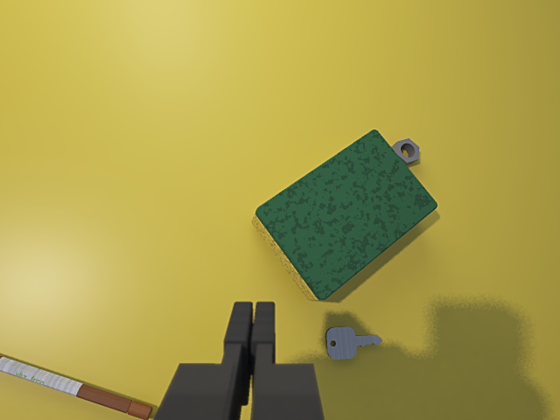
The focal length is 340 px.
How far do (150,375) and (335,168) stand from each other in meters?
0.181

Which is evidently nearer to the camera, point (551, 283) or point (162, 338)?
point (162, 338)

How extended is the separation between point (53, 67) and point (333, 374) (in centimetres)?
30.2

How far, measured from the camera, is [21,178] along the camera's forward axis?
0.229m

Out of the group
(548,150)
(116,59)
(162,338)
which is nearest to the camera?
(162,338)

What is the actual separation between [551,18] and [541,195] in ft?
0.670

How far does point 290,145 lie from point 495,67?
0.222m

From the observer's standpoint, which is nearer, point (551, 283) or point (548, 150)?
point (551, 283)

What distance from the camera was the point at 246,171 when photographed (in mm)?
259

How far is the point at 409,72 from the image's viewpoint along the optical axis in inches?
12.30

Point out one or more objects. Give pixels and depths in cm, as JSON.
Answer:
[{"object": "nut", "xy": [409, 150], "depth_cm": 28.5}, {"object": "key", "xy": [346, 342], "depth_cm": 23.6}, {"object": "sponge", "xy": [342, 215], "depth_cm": 22.9}, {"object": "pencil", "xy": [43, 378], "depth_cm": 19.5}]

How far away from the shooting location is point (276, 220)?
220 mm

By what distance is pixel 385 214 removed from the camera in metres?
0.235

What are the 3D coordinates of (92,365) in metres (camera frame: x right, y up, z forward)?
(-0.116, -0.096, 0.208)

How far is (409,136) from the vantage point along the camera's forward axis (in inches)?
11.57

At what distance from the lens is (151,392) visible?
0.210m

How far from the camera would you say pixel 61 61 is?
0.256 meters

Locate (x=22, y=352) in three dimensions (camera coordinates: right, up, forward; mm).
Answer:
(-157, -86, 203)
